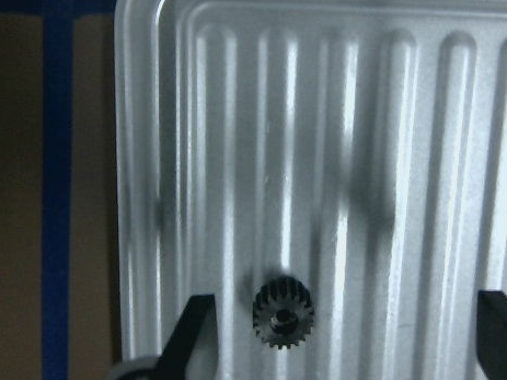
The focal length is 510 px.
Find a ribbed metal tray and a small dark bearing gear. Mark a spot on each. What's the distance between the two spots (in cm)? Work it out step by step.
Ribbed metal tray: pixel (405, 127), depth ~ 17.8 cm
Small dark bearing gear: pixel (284, 311), depth ~ 18.0 cm
Gap in the image plane ~ 7.8 cm
Depth gap = 18.0 - 17.8 = 0.2 cm
Total distance = sqrt(gap in the image plane**2 + depth gap**2) = sqrt(7.8**2 + 0.2**2) = 7.8 cm
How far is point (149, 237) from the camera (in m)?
0.182
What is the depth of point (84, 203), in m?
0.182
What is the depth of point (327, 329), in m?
0.192
